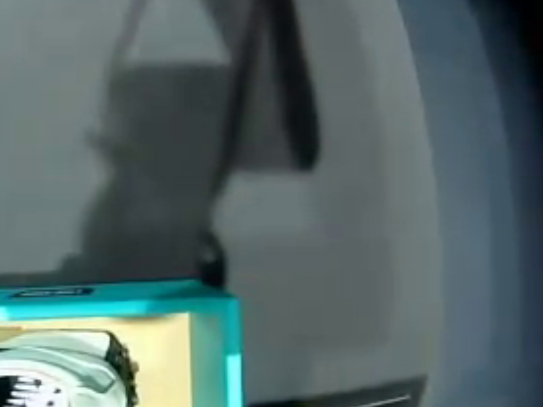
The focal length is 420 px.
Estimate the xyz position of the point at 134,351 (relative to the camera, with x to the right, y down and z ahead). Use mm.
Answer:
(-113, 125, 319)

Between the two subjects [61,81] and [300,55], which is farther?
[300,55]

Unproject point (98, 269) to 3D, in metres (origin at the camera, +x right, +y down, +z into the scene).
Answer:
(-0.142, 0.053, 0.320)

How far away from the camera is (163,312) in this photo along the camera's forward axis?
20.2 centimetres

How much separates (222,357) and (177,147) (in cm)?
19.6

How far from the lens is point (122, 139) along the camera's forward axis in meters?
0.34

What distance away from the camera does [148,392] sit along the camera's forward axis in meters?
0.32

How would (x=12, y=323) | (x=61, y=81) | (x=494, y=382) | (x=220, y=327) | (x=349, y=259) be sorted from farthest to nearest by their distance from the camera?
(x=494, y=382), (x=349, y=259), (x=61, y=81), (x=12, y=323), (x=220, y=327)

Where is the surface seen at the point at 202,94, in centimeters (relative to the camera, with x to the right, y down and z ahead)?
(-5.8, -10.0, 36.8)

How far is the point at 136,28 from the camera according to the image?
35.5cm

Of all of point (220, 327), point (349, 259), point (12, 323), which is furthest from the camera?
point (349, 259)

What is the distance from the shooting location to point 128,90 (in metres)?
0.35

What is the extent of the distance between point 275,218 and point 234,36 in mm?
181

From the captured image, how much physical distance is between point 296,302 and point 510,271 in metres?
0.32

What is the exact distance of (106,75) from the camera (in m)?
0.34

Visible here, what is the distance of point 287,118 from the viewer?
0.39 metres

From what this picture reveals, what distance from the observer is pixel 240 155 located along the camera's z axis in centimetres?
37.3

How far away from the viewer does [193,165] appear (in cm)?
35.7

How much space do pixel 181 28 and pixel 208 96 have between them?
3.00 inches

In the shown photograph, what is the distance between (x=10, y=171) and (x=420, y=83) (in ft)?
1.46

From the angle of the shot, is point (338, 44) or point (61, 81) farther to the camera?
point (338, 44)

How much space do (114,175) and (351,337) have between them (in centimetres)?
27.0
